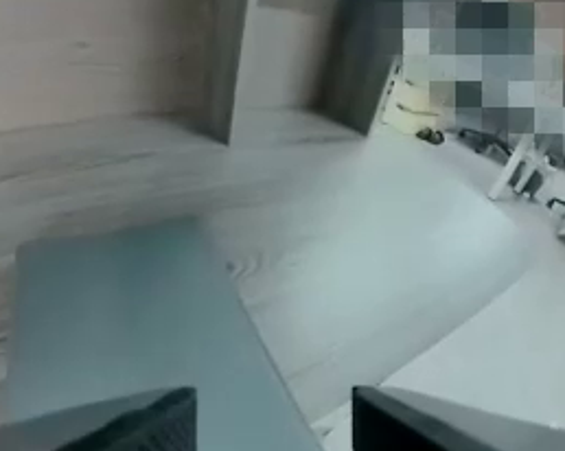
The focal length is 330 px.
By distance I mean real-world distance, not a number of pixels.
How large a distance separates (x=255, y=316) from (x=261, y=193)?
0.510 feet

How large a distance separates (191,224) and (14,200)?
0.179 m

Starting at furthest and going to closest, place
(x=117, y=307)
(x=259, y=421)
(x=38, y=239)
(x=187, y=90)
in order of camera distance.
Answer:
(x=187, y=90)
(x=38, y=239)
(x=117, y=307)
(x=259, y=421)

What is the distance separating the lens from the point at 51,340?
0.560ft

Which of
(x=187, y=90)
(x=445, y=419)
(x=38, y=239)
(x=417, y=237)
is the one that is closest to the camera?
(x=445, y=419)

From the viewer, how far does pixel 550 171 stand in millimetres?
2422

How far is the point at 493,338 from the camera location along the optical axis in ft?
3.996

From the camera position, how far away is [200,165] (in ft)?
1.214

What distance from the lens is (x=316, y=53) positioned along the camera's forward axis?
0.539m

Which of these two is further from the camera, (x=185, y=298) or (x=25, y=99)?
(x=25, y=99)

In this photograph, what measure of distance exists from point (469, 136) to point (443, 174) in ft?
11.414

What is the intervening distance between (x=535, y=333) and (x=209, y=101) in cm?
168.2

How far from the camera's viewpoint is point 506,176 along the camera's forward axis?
2.207 metres

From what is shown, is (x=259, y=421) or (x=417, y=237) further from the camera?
(x=417, y=237)

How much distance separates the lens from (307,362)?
0.679 ft

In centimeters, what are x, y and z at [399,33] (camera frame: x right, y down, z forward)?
(17.9, -29.2, 44.8)

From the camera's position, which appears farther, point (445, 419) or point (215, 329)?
point (215, 329)

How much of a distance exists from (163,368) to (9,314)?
115 mm

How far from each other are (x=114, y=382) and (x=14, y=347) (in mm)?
72

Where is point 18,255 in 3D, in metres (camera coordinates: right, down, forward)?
(-0.206, 0.023, 0.215)

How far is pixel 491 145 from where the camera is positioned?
3215 mm

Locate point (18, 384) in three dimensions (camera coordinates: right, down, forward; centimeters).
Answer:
(-14.9, 9.0, 14.5)

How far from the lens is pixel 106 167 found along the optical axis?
33.1 cm
